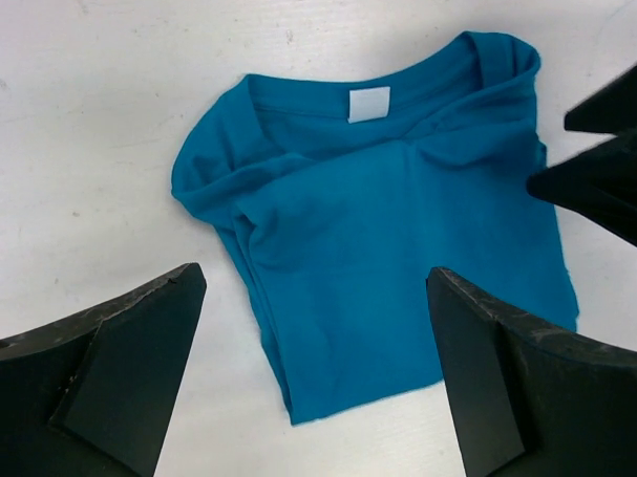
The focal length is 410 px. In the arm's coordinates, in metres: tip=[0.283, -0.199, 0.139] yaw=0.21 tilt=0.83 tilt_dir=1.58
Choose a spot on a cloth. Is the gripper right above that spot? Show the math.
Cloth: pixel (334, 214)
Going straight down, the gripper lands at: (286, 245)
Offset right in the picture ~ 0.028 m
Offset up in the picture ~ 0.017 m
Picture right, in the arm's axes = (cos(yaw), sin(yaw)) = (cos(0.21), sin(0.21)) = (0.978, 0.208)
Picture up, in the arm's axes = (-sin(yaw), cos(yaw)) = (-0.208, 0.978)
Move = offset right * picture right + offset up * picture up = 0.028 * (0.978, 0.208) + 0.017 * (-0.208, 0.978) = (0.024, 0.022) m
Target = tip + move = (0.283, -0.199) + (0.024, 0.022) = (0.307, -0.177) m
Distance to move = sqrt(0.024**2 + 0.022**2) = 0.033 m
Lined up (within 0.02 m)? 0.033 >= 0.02, so no
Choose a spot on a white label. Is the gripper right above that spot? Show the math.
White label: pixel (369, 104)
Going straight down, the gripper lands at: (286, 245)
Offset right in the picture ~ 0.055 m
Offset up in the picture ~ 0.086 m
Picture right, in the arm's axes = (cos(yaw), sin(yaw)) = (cos(0.21), sin(0.21)) = (0.978, 0.208)
Picture up, in the arm's axes = (-sin(yaw), cos(yaw)) = (-0.208, 0.978)
Move = offset right * picture right + offset up * picture up = 0.055 * (0.978, 0.208) + 0.086 * (-0.208, 0.978) = (0.036, 0.096) m
Target = tip + move = (0.283, -0.199) + (0.036, 0.096) = (0.319, -0.103) m
Distance to move = sqrt(0.036**2 + 0.096**2) = 0.103 m
Lined up (within 0.02 m)? 0.103 >= 0.02, so no
